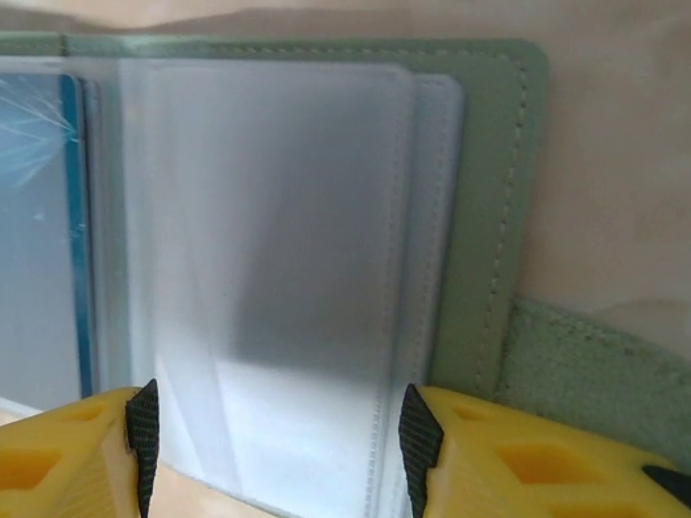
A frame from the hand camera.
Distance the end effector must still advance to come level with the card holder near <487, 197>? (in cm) 1.0cm
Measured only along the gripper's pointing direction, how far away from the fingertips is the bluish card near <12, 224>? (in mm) 45mm
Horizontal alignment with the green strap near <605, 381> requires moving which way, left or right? Right
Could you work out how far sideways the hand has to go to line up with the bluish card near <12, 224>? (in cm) 6.5cm to the left
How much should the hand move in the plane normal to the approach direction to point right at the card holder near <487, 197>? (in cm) 3.4cm to the right, 3.8cm up
